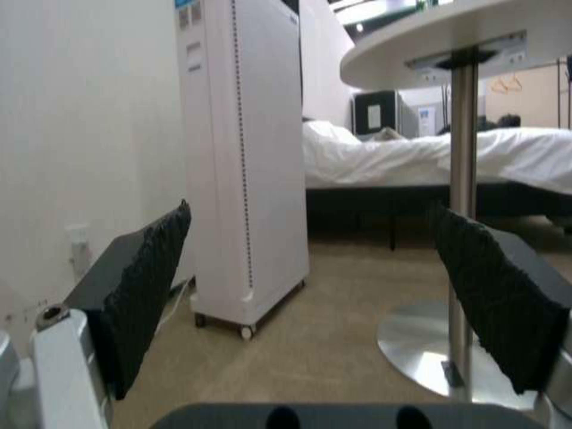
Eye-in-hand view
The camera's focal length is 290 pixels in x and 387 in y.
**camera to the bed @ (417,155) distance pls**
Somewhere near 63.1 in.

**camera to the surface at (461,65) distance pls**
Somewhere near 29.9 in.

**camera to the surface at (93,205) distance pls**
Somewhere near 40.9 in.

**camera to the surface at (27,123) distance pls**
Somewhere near 34.3 in.

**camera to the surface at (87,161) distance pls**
Somewhere near 40.1 in.

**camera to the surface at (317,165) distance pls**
Somewhere near 73.2 in.

